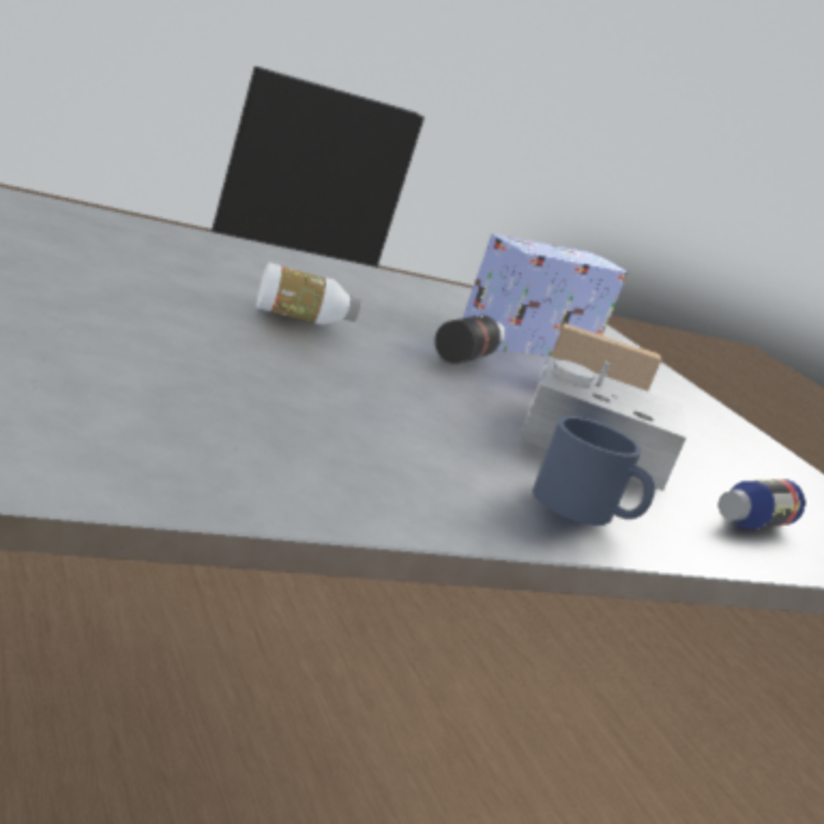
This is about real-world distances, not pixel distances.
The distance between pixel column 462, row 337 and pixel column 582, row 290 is 0.259 metres.
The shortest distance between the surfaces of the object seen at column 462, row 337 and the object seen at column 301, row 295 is 0.100 metres.
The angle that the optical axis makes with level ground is 19°.
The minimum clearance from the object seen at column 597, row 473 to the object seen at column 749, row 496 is 0.129 metres.
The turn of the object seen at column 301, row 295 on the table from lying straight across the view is 10°.
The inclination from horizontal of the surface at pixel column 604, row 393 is 3°.
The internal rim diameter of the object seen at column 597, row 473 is 0.071 metres.
